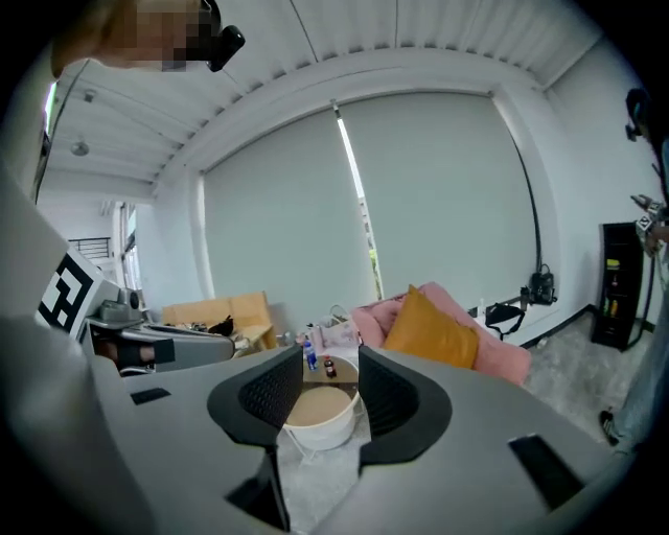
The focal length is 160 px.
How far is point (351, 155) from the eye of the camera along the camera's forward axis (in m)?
1.18

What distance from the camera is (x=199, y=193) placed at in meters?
1.51

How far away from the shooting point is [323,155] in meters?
1.24

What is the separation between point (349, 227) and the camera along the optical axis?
49.61 inches

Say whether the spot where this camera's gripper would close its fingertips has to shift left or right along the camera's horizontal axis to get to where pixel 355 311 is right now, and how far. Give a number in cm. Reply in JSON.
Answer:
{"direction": "right", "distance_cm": 12.4}

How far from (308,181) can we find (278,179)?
31.7 cm

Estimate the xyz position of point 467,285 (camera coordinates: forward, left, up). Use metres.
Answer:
(1.078, -1.122, -0.155)

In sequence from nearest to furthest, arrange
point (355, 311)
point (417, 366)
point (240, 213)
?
point (417, 366) < point (355, 311) < point (240, 213)

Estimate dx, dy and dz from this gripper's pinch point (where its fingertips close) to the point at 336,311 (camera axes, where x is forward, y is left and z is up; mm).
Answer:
(1242, -32, -338)

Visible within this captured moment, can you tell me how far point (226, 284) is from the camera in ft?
5.11

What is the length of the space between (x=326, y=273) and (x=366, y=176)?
87.6cm

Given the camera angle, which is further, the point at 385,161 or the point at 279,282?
the point at 279,282

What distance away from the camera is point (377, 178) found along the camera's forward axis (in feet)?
3.79

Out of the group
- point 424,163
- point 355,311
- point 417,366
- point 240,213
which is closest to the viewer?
point 417,366

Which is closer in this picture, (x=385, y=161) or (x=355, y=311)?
(x=355, y=311)

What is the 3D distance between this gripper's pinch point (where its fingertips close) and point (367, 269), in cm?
119.5

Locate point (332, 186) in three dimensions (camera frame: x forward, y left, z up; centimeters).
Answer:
(125.2, 0.2, 68.6)

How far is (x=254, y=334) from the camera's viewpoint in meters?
1.05

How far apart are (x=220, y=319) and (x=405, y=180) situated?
2.08 metres

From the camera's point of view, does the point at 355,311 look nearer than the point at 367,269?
Yes

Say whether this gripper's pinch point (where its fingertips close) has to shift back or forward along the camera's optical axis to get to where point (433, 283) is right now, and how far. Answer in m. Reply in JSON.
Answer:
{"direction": "forward", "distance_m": 0.844}

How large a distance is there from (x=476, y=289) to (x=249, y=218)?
7.189ft

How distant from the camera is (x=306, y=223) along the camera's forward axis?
4.346ft

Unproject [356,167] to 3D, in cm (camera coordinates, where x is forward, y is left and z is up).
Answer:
(118.1, -19.8, 83.1)

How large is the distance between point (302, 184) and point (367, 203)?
0.60m

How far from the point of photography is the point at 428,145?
1040 millimetres

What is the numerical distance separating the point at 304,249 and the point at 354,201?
1.923 ft
